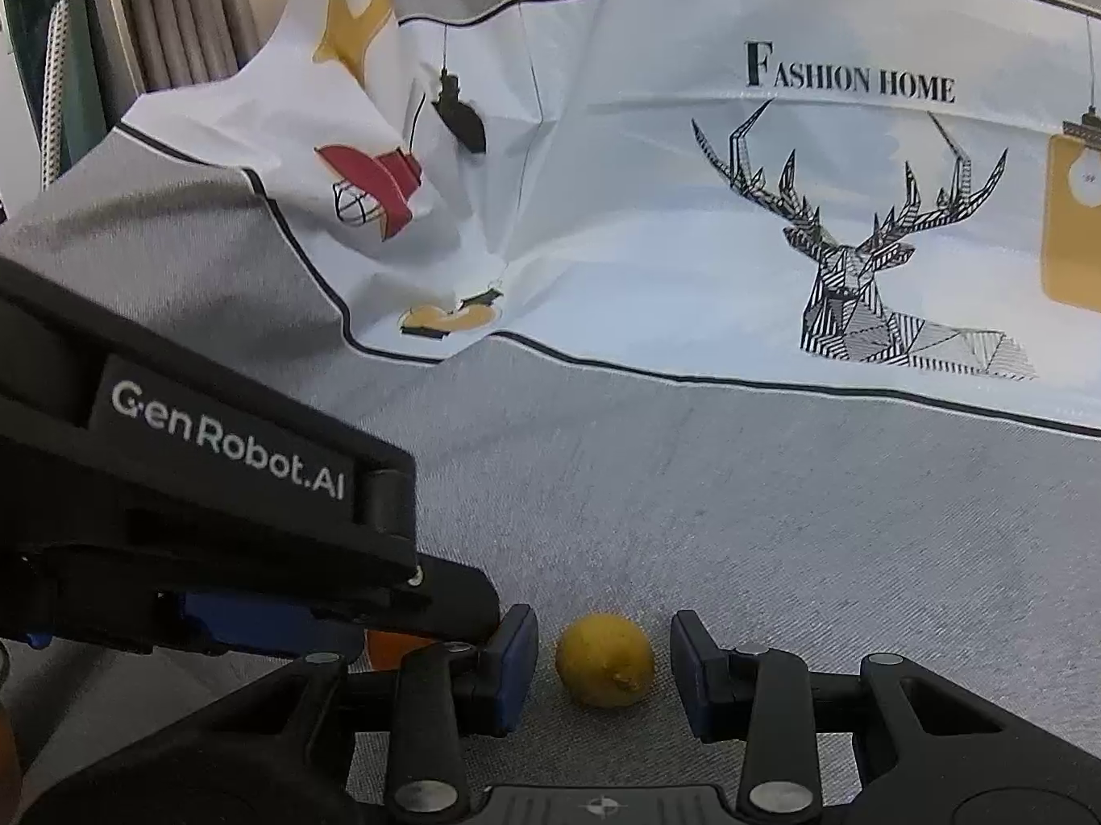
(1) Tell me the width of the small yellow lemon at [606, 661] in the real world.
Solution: 28 mm.
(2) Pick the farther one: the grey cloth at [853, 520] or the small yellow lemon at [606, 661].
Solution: The grey cloth.
